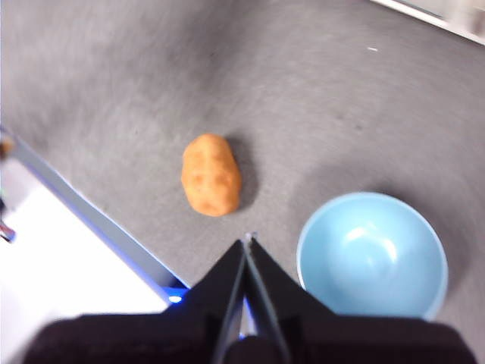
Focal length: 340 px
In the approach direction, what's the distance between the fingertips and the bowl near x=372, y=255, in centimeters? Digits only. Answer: 17.8
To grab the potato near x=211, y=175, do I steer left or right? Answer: left
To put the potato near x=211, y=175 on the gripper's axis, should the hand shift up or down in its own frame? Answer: down
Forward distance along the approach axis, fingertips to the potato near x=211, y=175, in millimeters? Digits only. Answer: 223
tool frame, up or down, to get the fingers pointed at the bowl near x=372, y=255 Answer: down
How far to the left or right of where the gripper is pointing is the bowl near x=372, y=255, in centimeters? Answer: 12.5 to the right
